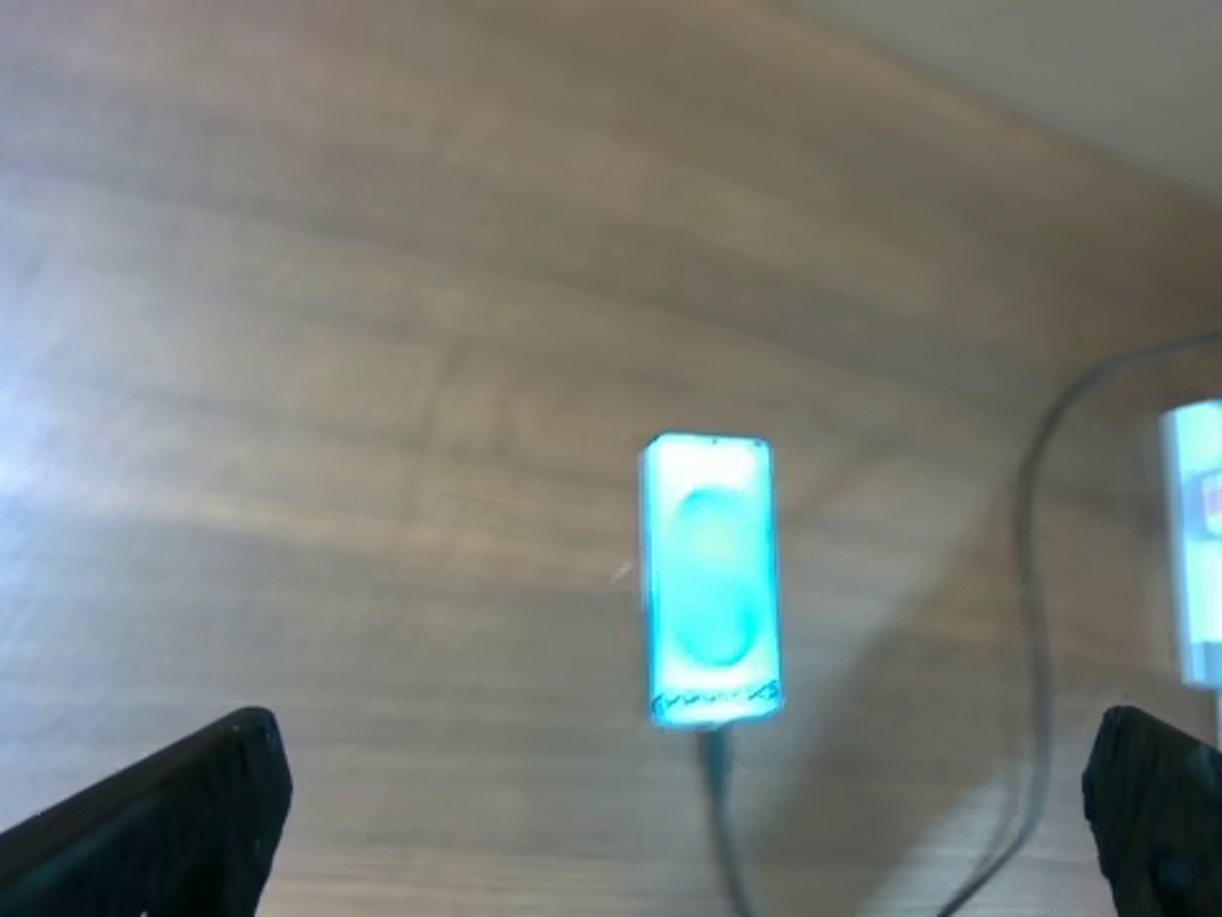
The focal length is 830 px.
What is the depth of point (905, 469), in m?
0.49
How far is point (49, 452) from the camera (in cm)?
31.9
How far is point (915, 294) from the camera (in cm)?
52.3
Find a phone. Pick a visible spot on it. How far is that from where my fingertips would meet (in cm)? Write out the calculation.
Where the fingertips would meet: pixel (686, 753), depth ≈ 9.5 cm
Phone: pixel (706, 472), depth ≈ 42.7 cm
Forward = object depth - fingertip depth = 42.7 - 9.5 = 33.2 cm
Right of the fingertips ≈ 0.7 cm
Down from the fingertips ≈ -2.8 cm
Total distance = sqrt(forward^2 + right^2 + down^2) = sqrt(33.2^2 + 0.7^2 + (-2.8)^2) = 33.3 cm
